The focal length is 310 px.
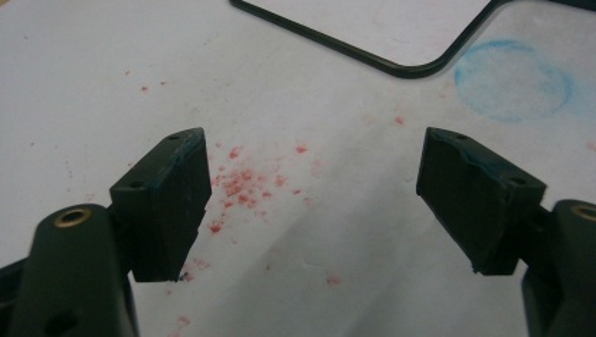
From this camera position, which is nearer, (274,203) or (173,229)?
(173,229)

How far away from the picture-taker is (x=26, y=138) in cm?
18.7

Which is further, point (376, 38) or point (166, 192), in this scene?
point (376, 38)

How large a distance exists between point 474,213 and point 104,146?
17.8 centimetres

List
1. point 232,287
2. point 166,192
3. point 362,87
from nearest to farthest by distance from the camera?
point 166,192, point 232,287, point 362,87

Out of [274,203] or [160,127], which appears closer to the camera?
[274,203]

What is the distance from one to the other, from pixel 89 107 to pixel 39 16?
0.489 ft

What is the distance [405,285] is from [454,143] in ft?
0.172

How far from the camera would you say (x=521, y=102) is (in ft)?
0.436

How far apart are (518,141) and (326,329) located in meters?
0.104

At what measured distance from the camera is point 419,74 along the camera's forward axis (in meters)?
0.148

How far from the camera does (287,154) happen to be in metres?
0.144

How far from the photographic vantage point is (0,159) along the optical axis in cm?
18.2

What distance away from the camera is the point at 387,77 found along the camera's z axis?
0.504 feet

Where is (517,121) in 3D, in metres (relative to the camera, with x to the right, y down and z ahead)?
(0.091, -0.019, 0.129)

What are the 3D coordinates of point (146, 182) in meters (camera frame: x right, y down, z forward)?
(-0.035, 0.003, 0.071)

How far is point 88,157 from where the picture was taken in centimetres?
16.9

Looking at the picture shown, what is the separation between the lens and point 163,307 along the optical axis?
120 millimetres

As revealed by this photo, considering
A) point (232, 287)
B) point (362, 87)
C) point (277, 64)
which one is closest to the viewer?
point (232, 287)

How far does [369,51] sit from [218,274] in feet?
0.423

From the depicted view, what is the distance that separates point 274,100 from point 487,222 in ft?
0.379

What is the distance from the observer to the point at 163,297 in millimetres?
122

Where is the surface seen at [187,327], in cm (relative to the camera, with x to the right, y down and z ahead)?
(-4.1, 5.9, 11.5)
